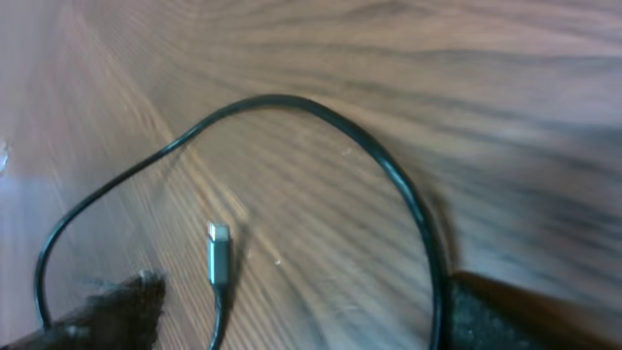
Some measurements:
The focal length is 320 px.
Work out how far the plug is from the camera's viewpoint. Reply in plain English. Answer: The estimated depth of the plug from the camera is 0.16 m.
